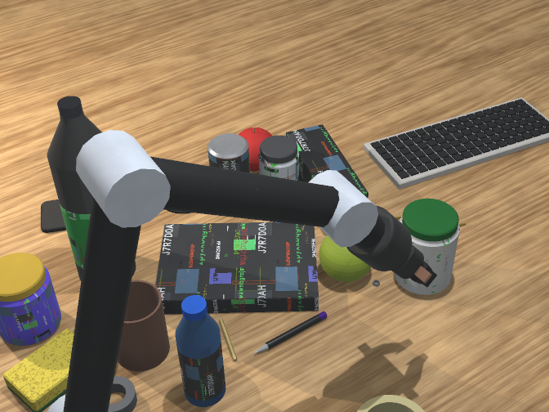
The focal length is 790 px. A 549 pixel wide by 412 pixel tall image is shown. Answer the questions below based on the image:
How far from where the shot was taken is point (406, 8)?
1872mm

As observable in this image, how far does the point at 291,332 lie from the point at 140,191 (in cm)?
53.0

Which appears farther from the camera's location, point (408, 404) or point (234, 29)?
point (234, 29)

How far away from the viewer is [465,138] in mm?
1453

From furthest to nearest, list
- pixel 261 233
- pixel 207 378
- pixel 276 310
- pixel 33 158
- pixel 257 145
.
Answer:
pixel 33 158, pixel 257 145, pixel 261 233, pixel 276 310, pixel 207 378

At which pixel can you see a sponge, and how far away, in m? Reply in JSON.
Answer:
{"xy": [42, 373], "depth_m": 1.062}

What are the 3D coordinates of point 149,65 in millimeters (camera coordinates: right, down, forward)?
(-267, -298, 1698)

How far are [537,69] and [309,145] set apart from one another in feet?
2.003

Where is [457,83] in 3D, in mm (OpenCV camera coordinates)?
(378, -252, 1623)

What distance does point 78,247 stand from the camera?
3.802 feet

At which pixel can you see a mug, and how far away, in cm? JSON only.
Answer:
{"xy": [145, 333], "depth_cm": 104.9}

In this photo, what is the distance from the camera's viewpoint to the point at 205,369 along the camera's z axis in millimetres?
999

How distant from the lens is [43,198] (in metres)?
1.377

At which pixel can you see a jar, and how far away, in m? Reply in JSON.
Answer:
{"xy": [21, 298], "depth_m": 1.074}

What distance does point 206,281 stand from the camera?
3.869 feet

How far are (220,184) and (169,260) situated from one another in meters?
0.520

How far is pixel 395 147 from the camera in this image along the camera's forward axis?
144.2cm

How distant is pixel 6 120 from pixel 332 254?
756mm

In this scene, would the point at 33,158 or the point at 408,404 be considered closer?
the point at 408,404

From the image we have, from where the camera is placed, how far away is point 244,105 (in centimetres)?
157.9
